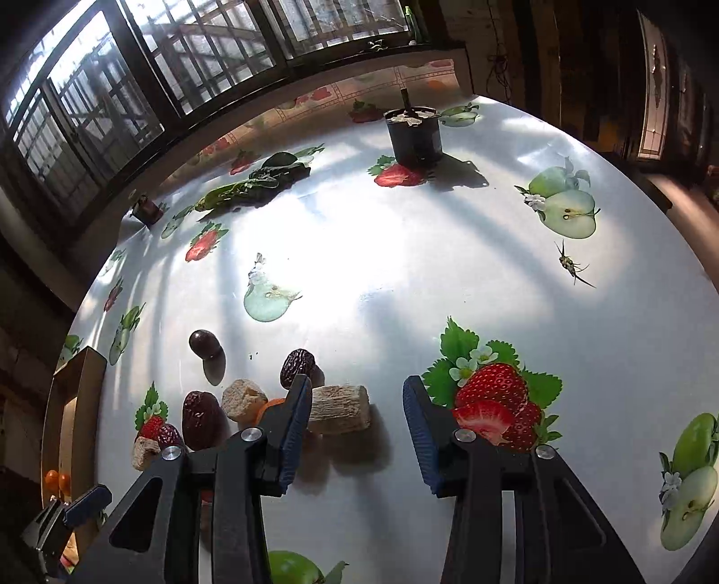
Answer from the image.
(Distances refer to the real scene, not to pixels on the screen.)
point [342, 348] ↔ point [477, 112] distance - 40.0 cm
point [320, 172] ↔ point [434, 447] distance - 34.9 cm
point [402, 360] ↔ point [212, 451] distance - 11.5 cm
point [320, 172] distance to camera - 33.2 cm
